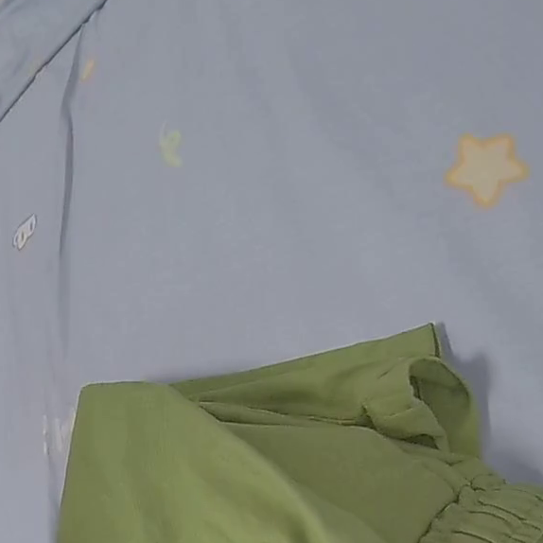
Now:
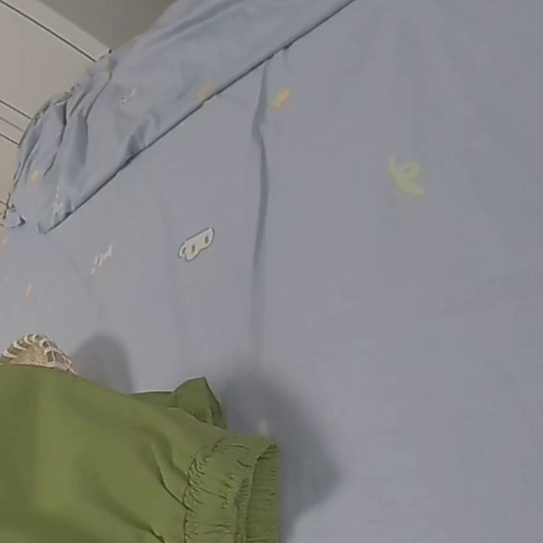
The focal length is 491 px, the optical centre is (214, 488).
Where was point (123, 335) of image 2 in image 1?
out of view
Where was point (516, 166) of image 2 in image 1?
[257, 120]
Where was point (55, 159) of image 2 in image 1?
out of view
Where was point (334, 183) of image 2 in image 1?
[118, 159]
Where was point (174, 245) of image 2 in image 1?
[10, 233]
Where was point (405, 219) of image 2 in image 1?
[165, 193]
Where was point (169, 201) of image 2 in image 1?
[8, 185]
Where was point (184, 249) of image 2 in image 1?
[17, 236]
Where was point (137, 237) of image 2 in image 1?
out of view
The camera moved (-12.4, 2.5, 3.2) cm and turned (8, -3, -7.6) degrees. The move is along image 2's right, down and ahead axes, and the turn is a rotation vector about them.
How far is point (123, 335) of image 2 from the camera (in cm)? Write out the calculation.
Match in image 1: out of view, so can't triangulate
Estimated depth ~ 53.7 cm
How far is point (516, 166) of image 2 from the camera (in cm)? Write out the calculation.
Match in image 1: (257, 120)
Lens distortion: too large to triangulate
Estimated depth ~ 24.4 cm
